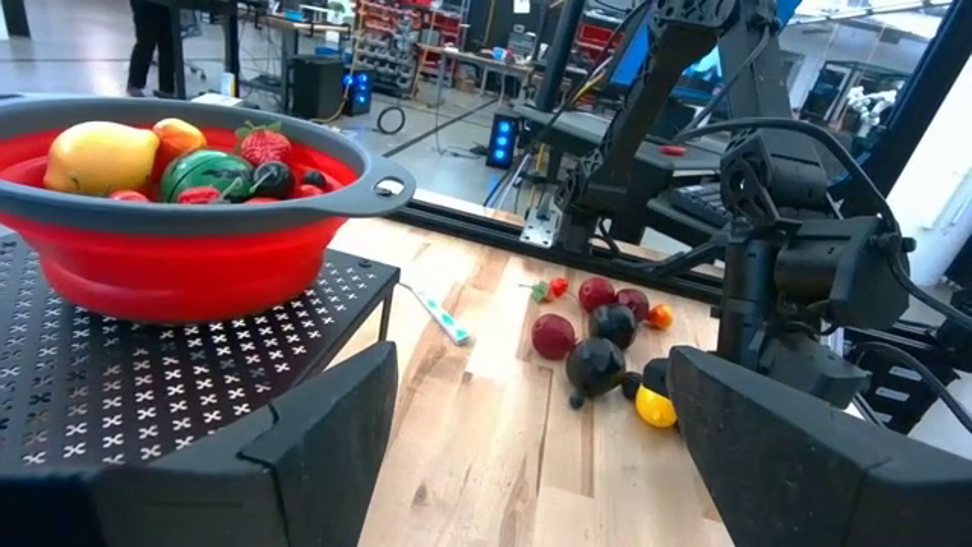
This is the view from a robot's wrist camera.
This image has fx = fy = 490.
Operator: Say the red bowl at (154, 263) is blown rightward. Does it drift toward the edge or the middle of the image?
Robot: the middle
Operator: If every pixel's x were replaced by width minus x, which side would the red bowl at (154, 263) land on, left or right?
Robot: right
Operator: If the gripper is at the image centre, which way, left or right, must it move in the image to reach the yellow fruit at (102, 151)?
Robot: left
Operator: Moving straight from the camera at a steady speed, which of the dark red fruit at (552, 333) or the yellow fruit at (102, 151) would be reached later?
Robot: the dark red fruit
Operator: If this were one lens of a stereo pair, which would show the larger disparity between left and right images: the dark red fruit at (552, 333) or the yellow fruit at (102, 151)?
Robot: the yellow fruit
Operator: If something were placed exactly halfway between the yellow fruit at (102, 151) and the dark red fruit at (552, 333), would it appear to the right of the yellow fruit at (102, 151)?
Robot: yes
